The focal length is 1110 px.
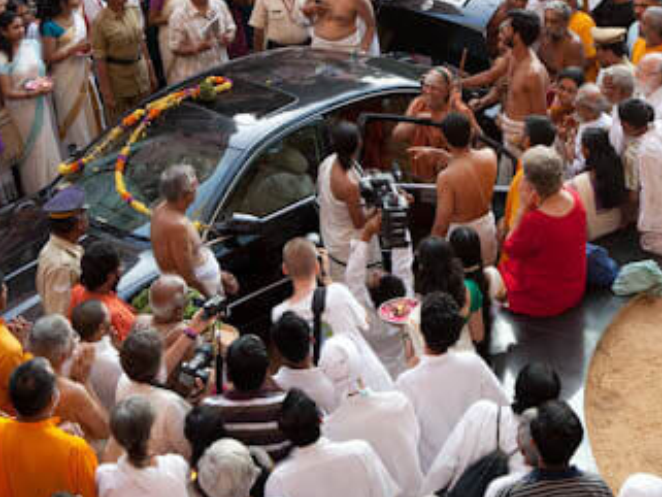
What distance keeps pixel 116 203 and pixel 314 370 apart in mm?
2541

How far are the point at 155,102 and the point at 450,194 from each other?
2.27 metres

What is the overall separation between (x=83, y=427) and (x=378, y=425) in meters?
1.35

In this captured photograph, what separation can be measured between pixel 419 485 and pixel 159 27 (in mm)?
5953

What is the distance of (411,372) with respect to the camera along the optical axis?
190 inches

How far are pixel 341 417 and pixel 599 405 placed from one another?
212cm

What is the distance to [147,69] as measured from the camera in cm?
937

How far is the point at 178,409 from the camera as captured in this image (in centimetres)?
483

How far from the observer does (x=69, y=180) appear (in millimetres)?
7255

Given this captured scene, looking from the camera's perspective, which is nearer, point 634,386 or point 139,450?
point 139,450

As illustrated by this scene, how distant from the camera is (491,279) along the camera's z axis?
5950 mm

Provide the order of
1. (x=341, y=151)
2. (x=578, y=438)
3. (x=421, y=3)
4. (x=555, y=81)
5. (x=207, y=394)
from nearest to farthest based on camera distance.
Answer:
(x=578, y=438), (x=207, y=394), (x=341, y=151), (x=555, y=81), (x=421, y=3)

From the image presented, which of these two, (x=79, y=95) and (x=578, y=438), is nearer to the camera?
(x=578, y=438)

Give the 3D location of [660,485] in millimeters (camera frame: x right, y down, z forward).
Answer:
(1101, 792, 3680)

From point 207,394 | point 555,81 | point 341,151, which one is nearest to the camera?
point 207,394

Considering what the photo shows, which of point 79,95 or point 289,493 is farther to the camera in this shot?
point 79,95

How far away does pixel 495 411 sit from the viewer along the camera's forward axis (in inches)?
177

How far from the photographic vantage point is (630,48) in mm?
8859

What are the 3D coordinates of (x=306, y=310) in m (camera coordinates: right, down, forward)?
(-0.11, 0.29, 5.28)

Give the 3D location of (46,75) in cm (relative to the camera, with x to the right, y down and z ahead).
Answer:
(-222, -136, 885)

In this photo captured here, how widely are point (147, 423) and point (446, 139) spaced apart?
2925 millimetres

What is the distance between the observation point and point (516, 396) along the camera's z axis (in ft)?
15.0

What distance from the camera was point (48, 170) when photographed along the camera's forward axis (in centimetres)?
902
